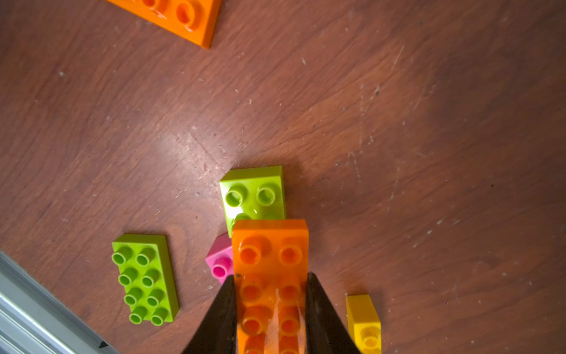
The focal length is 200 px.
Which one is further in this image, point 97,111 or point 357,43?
point 97,111

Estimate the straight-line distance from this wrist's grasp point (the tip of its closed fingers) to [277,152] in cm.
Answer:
6.4

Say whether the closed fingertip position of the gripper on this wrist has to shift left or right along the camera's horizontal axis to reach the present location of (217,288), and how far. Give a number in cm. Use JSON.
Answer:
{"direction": "left", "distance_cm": 4.2}

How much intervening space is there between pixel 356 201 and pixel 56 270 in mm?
229

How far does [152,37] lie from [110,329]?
0.216 meters

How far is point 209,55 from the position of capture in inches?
4.05

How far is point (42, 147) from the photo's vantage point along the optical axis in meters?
0.126

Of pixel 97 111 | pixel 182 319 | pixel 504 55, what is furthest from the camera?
pixel 182 319

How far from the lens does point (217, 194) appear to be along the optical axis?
0.408 ft

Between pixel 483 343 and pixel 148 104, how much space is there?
26.7 cm

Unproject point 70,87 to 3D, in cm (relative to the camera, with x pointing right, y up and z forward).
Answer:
(-11.6, 4.6, 11.3)

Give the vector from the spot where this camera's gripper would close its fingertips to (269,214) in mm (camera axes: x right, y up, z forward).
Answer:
(-3, 30, 11)

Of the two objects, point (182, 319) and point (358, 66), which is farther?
point (182, 319)

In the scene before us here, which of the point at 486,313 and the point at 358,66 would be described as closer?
the point at 358,66

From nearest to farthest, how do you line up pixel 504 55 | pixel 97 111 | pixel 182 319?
pixel 504 55 → pixel 97 111 → pixel 182 319

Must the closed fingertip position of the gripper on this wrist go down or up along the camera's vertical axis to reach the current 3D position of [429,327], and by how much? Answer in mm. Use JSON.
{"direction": "down", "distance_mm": 52}

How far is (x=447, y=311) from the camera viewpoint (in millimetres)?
136

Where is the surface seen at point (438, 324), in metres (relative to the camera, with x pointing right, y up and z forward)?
(0.116, -0.099, 0.139)

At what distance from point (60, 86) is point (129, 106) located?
42mm

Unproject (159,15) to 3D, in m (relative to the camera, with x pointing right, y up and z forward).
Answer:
(-0.052, 0.067, 0.091)

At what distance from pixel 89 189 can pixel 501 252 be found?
262mm

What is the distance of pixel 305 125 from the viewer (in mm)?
108

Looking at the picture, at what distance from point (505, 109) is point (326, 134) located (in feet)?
0.288

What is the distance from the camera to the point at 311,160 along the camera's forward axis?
0.113 m

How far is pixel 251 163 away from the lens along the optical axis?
117mm

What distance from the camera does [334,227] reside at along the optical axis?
0.124 metres

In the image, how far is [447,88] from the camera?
0.098 meters
